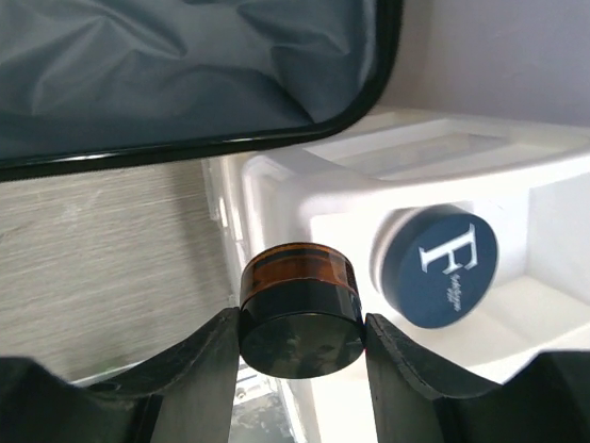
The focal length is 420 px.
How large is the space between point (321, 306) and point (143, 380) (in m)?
0.06

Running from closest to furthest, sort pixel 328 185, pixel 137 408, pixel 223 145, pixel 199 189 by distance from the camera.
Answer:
pixel 137 408, pixel 328 185, pixel 223 145, pixel 199 189

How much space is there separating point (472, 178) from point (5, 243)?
37.3 centimetres

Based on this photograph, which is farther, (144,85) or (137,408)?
(144,85)

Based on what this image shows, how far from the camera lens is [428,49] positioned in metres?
0.34

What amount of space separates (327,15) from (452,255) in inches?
7.46

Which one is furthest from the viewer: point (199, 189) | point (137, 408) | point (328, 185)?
point (199, 189)

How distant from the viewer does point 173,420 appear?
75 millimetres

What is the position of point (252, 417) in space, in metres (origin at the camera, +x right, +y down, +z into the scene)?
(-0.051, 0.241, 0.518)

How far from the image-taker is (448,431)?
6.1cm

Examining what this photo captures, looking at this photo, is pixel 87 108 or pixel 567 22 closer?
pixel 567 22

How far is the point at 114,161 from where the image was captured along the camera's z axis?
0.26 meters

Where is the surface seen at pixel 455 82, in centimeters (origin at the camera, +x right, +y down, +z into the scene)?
(12.9, -11.2, 32.7)

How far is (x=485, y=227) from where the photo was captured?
222 millimetres

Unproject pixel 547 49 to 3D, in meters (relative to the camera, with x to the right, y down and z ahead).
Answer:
(0.154, -0.105, 0.243)

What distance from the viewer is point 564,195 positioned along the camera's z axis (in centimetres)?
23.7

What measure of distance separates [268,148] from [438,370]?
0.753ft

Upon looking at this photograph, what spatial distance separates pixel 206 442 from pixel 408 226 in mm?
149

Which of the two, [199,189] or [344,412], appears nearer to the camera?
[344,412]

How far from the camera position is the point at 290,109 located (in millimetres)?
334

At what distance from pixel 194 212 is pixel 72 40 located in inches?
6.84

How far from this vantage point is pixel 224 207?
1.350 ft

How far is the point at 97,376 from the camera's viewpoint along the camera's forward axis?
0.45m
